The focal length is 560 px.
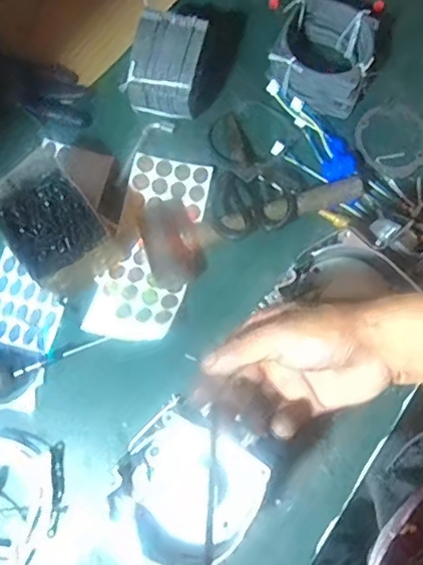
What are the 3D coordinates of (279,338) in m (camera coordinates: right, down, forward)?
(0.045, 0.037, 0.376)

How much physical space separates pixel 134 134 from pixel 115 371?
12.07 inches

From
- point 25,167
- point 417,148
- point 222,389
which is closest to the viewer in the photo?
point 222,389

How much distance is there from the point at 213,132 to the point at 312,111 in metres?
0.136

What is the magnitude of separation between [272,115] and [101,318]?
1.129ft

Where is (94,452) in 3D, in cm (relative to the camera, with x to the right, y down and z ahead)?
(-13.6, 19.8, 67.7)

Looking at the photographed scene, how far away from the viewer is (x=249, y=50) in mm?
768

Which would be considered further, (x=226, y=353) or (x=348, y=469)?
(x=348, y=469)

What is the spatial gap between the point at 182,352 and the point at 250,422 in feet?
0.834

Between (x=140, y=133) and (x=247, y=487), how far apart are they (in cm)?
46.3

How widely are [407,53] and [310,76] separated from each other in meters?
0.161

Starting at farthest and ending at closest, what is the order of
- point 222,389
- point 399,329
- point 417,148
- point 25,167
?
point 417,148 > point 25,167 > point 222,389 > point 399,329

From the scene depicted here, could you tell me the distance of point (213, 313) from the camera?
70.2cm

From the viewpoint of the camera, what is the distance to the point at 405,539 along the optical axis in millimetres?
384

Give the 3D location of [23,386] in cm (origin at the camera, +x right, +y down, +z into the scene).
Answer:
(-22.2, 12.2, 68.2)

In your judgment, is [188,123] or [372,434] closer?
[372,434]

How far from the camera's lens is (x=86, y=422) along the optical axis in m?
0.681

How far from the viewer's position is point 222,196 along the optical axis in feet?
2.314

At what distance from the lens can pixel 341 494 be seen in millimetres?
661

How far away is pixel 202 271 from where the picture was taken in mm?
694

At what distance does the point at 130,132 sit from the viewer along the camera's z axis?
73.9 cm

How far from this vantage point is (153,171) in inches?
28.72
